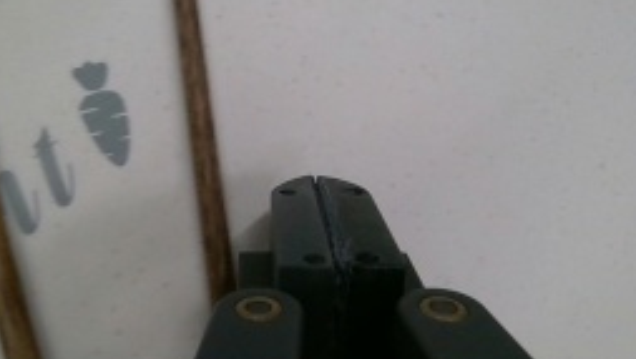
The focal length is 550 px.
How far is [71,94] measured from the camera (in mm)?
99

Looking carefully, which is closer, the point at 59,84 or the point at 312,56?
the point at 59,84

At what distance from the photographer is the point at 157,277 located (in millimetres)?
99

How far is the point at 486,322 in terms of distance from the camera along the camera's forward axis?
2.81 inches

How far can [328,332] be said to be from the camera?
0.077m

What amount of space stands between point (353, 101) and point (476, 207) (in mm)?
38

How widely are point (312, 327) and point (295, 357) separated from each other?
1.6 cm

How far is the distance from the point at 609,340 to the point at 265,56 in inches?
4.28

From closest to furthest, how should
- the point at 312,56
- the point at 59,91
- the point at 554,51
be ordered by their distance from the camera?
the point at 59,91 < the point at 312,56 < the point at 554,51

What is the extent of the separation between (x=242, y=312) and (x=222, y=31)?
6.5cm

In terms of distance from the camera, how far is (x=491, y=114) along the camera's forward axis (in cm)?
13.7

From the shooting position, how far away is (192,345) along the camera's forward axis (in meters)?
0.100

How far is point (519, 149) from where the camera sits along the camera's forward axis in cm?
13.8

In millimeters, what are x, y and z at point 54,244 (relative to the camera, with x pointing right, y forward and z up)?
(-47, 93, -12)

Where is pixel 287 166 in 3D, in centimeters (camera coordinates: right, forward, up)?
(-0.7, 11.4, 0.2)

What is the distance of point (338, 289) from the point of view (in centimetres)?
7.7

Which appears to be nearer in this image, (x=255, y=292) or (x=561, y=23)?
(x=255, y=292)

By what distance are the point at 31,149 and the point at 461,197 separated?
92 mm

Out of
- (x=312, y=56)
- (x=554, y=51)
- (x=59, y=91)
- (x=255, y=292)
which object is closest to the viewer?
(x=255, y=292)

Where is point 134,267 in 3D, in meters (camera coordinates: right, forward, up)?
(-0.034, 0.098, -0.016)

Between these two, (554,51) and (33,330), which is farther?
(554,51)

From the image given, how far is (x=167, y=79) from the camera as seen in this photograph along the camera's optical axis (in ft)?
0.349
